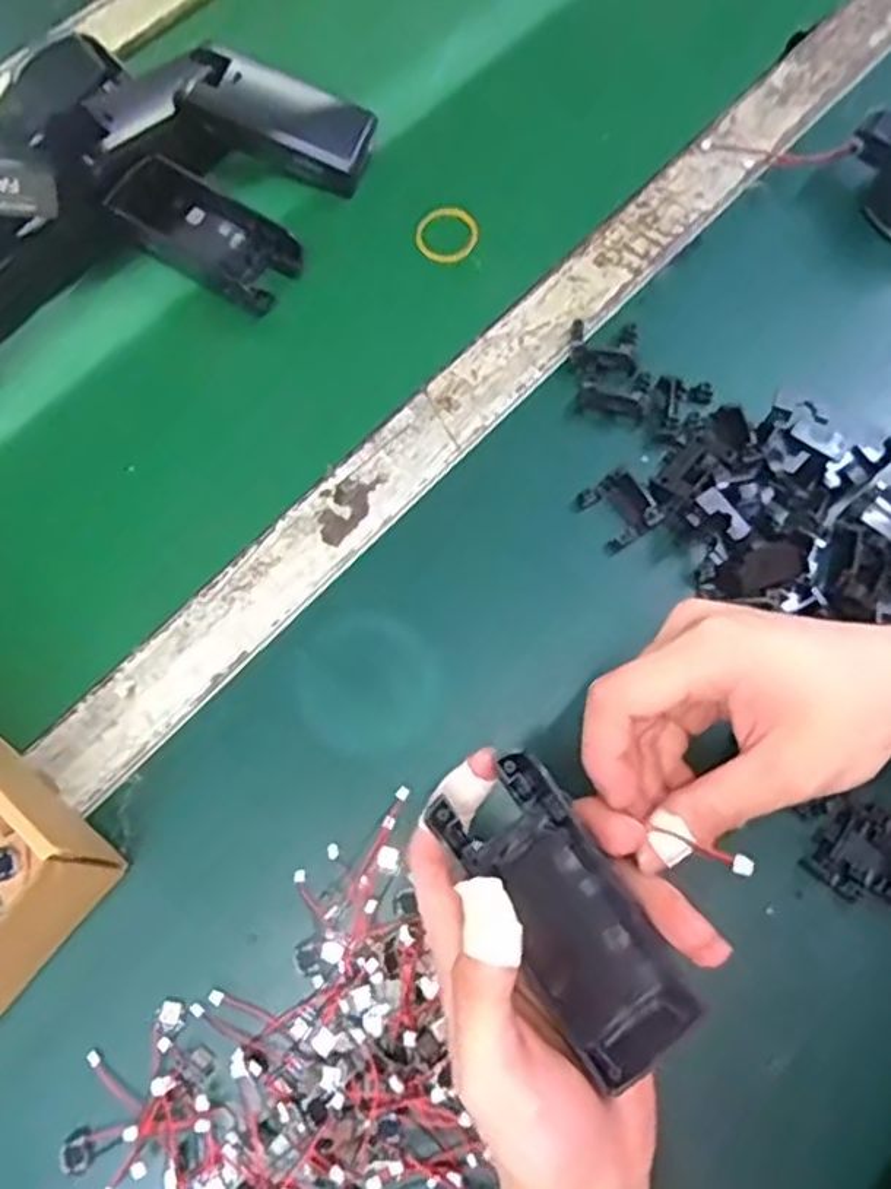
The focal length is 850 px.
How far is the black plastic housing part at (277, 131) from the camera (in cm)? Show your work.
Endpoints: (178, 95), (362, 173)
Real size ~ 11.3 cm
Apparent size = sqrt((362 - 178)**2 + (173 - 95)**2) = 200 px
Distance = focal length * real size / apparent size = 850 * 11.3 / 200 = 48.0 cm
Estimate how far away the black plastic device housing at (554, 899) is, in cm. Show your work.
Endpoints: (447, 777), (647, 1075)
Real size ~ 12.5 cm
Apparent size = sqrt((647 - 447)**2 + (1075 - 777)**2) = 359 px
Distance = focal length * real size / apparent size = 850 * 12.5 / 359 = 29.6 cm
